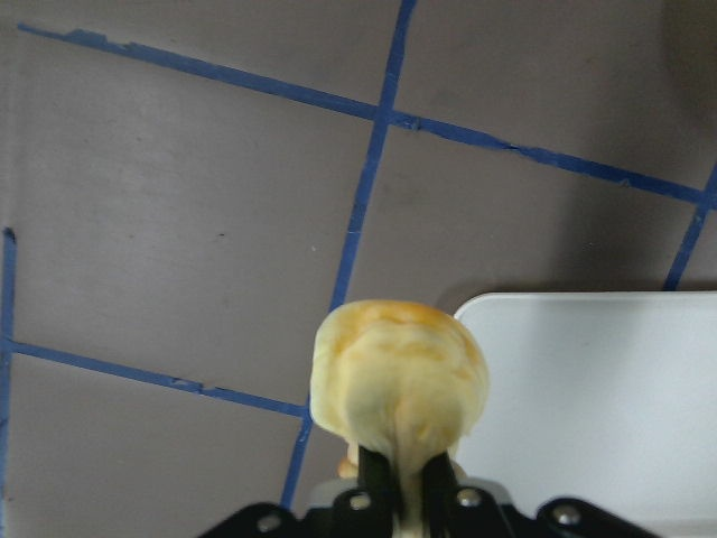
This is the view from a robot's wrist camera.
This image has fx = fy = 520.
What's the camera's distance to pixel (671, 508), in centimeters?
It's 43.2 cm away.
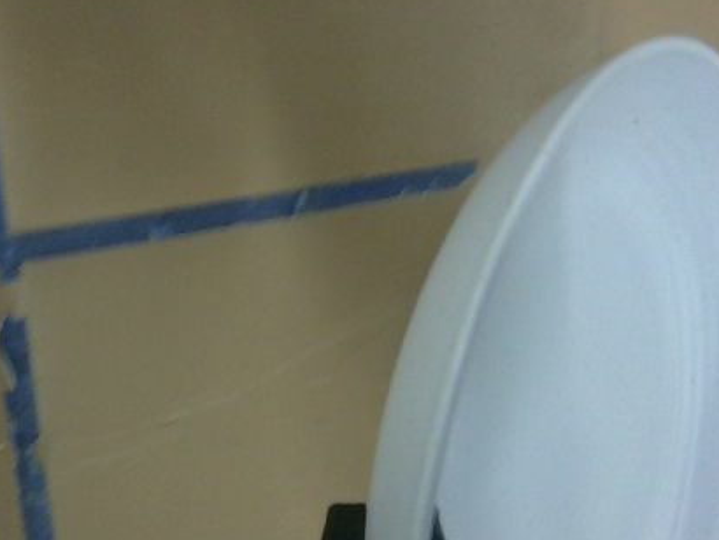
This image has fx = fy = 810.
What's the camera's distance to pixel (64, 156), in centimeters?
It's 25.3 cm away.
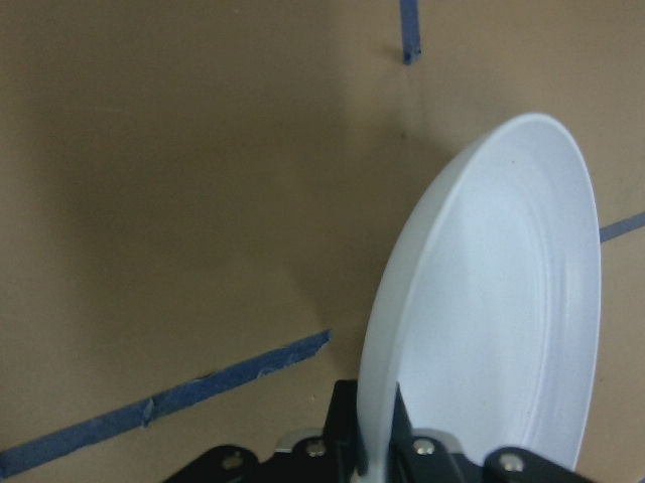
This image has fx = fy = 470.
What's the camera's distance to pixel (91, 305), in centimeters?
It's 16.1 cm away.
